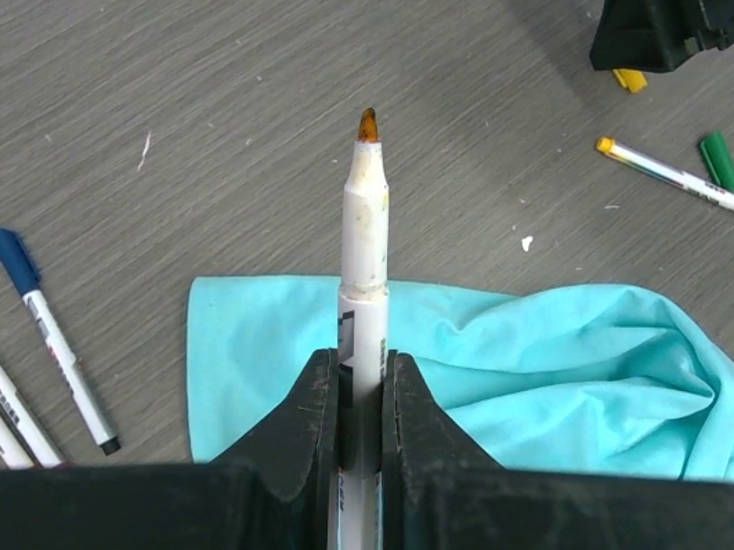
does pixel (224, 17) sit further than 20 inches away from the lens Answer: No.
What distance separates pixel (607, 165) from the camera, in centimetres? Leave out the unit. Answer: 39.6
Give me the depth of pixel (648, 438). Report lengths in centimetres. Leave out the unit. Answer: 33.6
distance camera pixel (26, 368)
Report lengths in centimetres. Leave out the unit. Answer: 32.7
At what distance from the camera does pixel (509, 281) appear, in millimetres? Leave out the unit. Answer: 373
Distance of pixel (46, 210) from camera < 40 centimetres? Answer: Yes.
